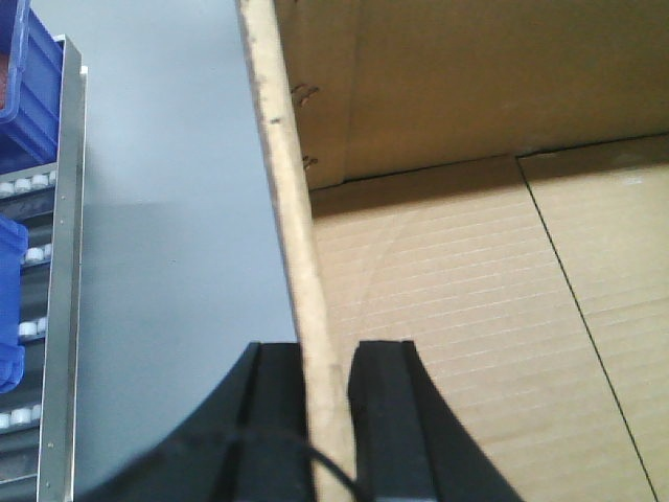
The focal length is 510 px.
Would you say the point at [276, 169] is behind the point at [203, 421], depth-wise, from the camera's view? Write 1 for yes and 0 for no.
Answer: 1
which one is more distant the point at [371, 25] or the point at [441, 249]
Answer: The point at [441, 249]
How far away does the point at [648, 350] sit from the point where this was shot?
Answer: Approx. 290mm
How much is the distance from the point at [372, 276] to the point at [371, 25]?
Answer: Approx. 148mm
